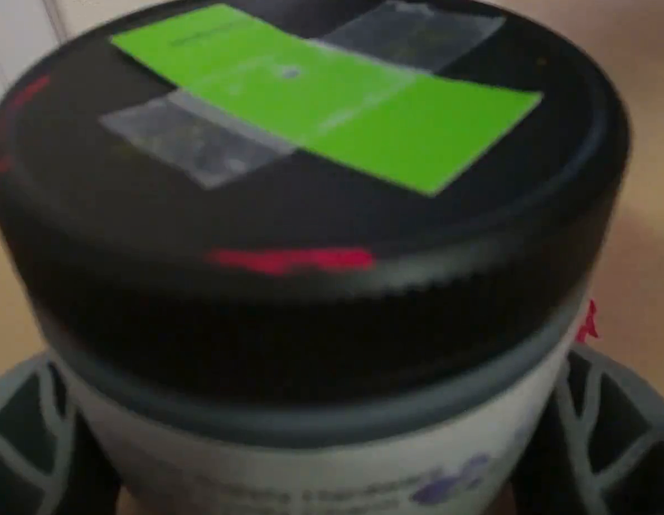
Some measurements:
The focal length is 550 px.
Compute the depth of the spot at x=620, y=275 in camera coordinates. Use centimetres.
roughly 13.9 cm
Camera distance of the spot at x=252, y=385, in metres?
roughly 0.049 m
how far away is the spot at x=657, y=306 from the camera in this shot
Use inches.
roughly 5.1 in
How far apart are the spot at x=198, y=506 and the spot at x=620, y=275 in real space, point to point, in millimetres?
roughly 119 mm
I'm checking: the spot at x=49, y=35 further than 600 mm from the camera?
yes
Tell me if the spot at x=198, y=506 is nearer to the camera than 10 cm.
yes
